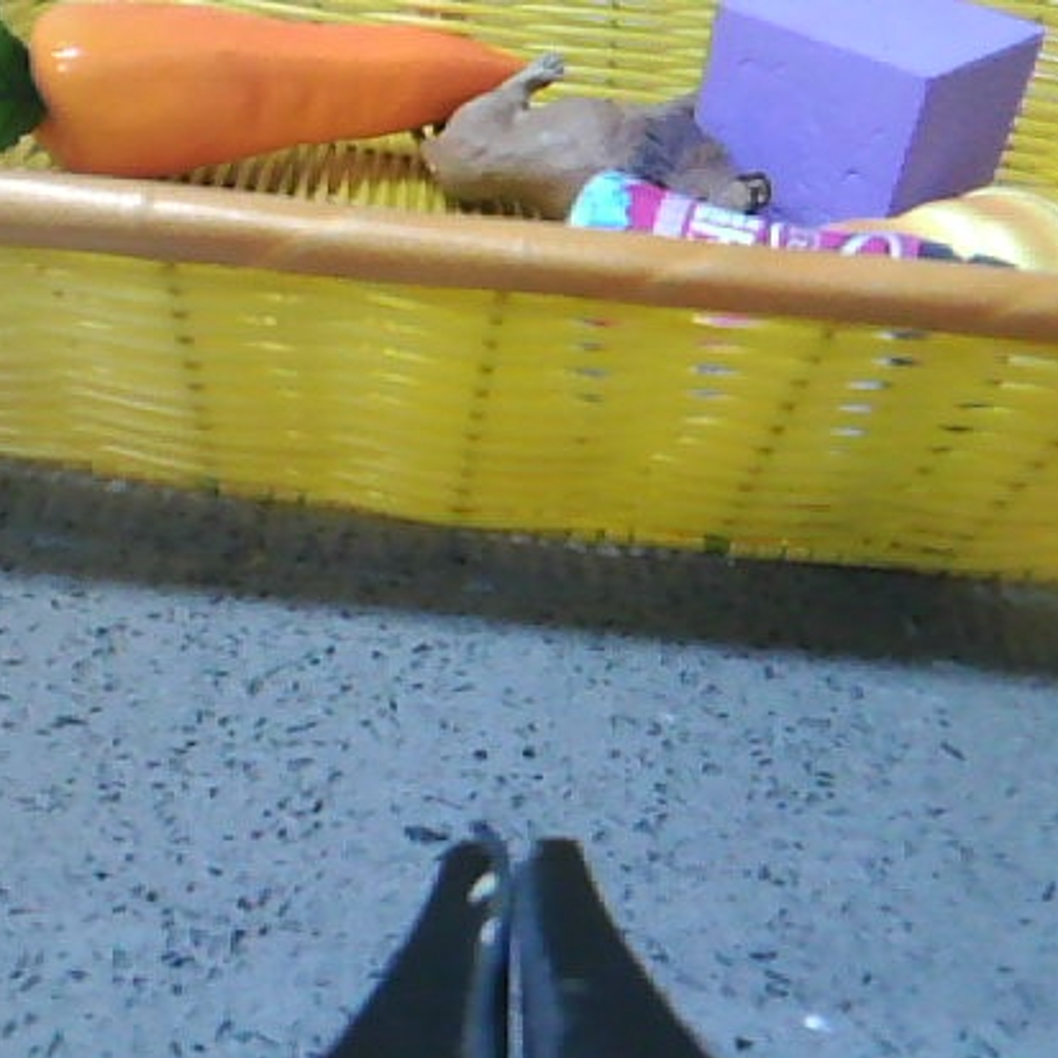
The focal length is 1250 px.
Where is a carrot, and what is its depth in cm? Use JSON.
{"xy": [152, 88], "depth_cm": 30.5}
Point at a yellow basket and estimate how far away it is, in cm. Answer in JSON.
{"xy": [283, 326], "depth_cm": 17.6}
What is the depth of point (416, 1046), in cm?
8.0
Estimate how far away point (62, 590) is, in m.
0.207
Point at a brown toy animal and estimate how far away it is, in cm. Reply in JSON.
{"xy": [505, 152], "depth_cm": 33.1}
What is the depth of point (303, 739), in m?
0.187
